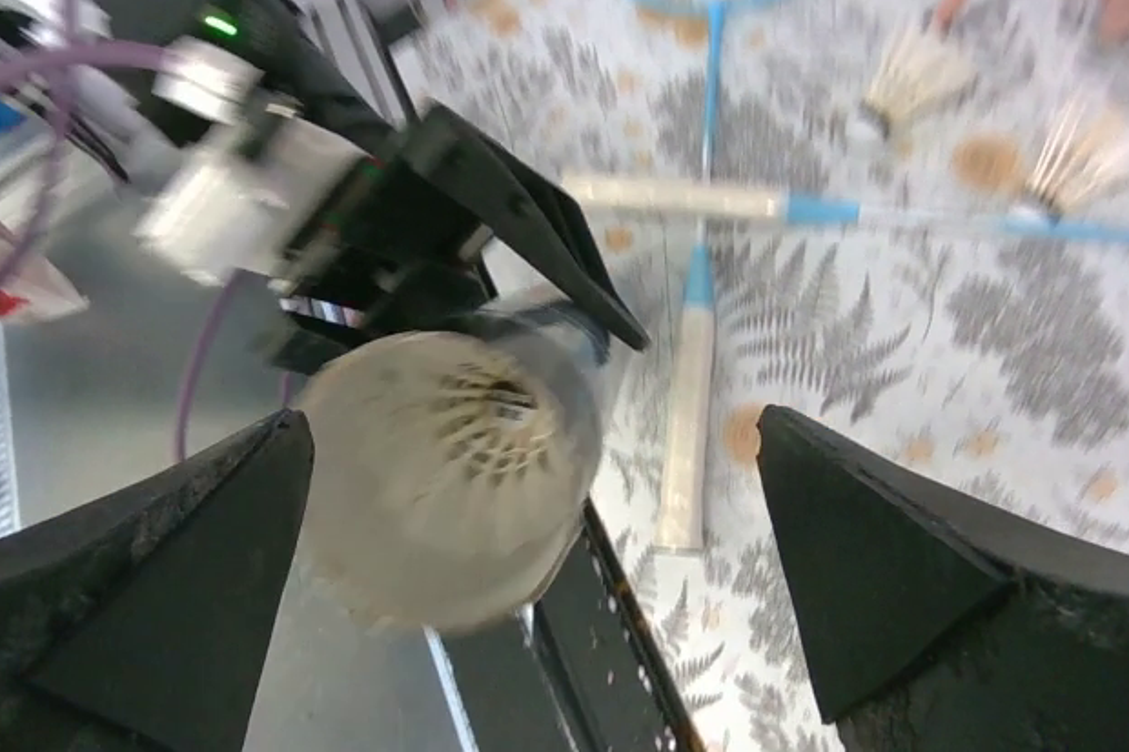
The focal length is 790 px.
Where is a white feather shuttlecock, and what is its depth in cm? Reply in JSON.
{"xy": [1100, 150], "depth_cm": 44.9}
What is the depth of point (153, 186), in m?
0.776
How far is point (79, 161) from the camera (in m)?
0.823
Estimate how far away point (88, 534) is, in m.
0.086
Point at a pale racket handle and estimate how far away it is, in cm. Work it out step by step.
Position in the image: (676, 538)
Endpoints: (678, 551), (693, 307)
Size in the image = sqrt((693 - 678)^2 + (551 - 307)^2) = 244 px
Real size: about 15.8 cm
Depth = focal length * real size / size in the image = 790 * 15.8 / 244 = 51.2 cm
